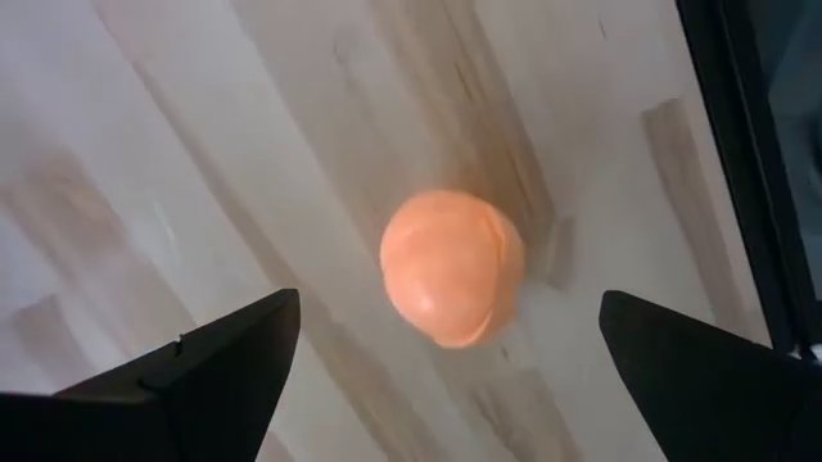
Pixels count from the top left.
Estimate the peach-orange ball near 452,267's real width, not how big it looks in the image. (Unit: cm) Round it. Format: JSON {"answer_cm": 5}
